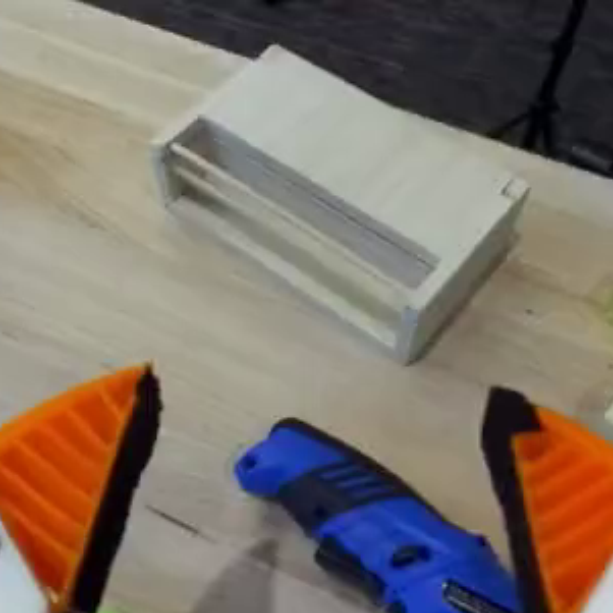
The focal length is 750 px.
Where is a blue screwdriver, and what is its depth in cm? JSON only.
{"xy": [398, 550], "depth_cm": 31.9}
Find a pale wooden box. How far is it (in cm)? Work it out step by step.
Position in the image: (345, 194)
Endpoints: (279, 280), (389, 106)
Span in pixels = √((389 − 279)² + (280 − 106)²) = 206 px
Physical span ≈ 12.0 cm
Distance = focal length × physical span ÷ span in pixels = 750 × 12.0 ÷ 206 = 43.7 cm
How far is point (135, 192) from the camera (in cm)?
47.0
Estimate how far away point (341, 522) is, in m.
0.328
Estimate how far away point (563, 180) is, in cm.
48.0
